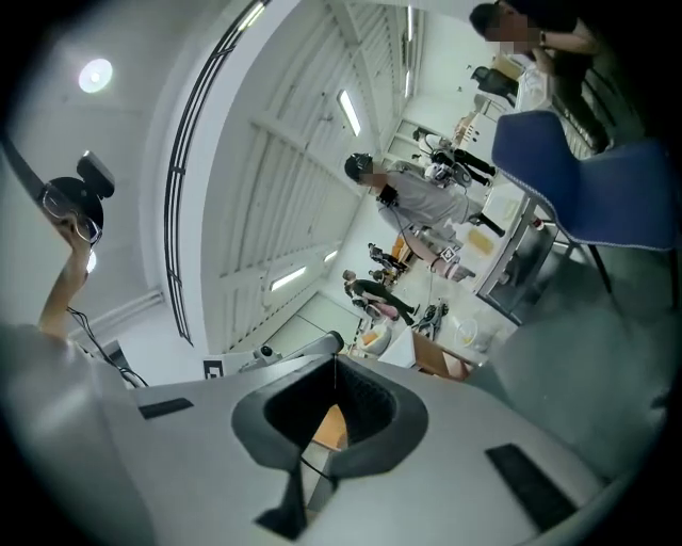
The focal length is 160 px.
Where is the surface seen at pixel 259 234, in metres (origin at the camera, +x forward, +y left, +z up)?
(2.213, 1.150, 0.639)

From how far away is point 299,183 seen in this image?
7.855 feet

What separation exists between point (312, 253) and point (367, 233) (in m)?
2.22

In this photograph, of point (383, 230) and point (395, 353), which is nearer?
point (395, 353)

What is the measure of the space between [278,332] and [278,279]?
1.99 metres

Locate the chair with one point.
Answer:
(586, 177)

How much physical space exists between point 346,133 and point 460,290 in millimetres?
3474

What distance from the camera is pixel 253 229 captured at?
204.4 cm

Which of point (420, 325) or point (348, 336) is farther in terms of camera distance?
point (348, 336)

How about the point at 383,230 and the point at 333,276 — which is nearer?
the point at 383,230

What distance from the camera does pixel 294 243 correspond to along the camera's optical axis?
3.34m

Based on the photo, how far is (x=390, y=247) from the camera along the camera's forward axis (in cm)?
531.2

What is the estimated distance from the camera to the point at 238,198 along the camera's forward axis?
155.8 cm

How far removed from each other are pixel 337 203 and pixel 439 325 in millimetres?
3690

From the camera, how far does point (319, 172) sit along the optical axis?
2.65 metres

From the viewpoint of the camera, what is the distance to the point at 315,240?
4.21 m

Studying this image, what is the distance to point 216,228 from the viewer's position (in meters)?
1.25

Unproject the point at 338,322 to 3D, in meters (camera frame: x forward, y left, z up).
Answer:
(5.307, -0.044, -1.536)
